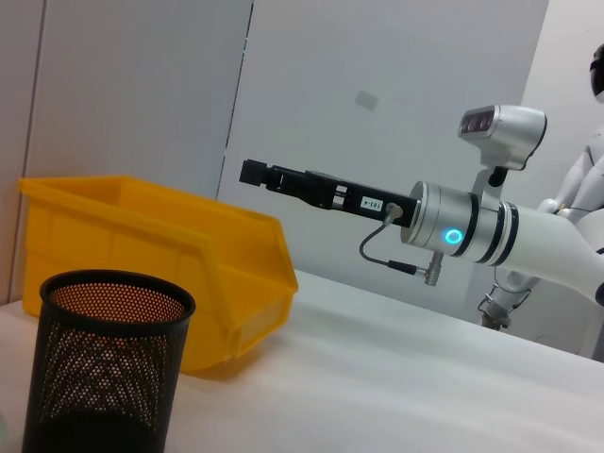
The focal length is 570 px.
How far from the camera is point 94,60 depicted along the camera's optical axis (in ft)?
1.83

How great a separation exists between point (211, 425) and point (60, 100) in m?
0.33

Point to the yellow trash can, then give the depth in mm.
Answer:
[142,256], 454 mm

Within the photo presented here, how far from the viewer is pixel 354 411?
470mm

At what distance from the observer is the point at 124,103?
2.028 feet

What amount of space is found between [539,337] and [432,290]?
180.8 cm

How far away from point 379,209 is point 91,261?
0.25 m

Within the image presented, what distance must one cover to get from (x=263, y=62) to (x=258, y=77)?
2.3 centimetres

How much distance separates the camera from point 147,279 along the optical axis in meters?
0.36

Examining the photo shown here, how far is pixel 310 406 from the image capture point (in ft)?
1.51

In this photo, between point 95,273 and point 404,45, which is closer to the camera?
point 95,273

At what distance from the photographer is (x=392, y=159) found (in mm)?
824

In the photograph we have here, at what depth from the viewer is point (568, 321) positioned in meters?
2.36

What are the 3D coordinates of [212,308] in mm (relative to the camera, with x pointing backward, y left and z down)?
(-438, 63, 60)

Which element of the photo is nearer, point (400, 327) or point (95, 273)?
point (95, 273)

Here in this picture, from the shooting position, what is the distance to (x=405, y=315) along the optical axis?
746mm

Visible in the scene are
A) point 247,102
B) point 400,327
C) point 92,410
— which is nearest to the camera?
point 92,410

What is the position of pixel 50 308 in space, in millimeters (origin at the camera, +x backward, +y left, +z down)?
(-290, 122, 40)

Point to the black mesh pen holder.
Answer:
[105, 369]
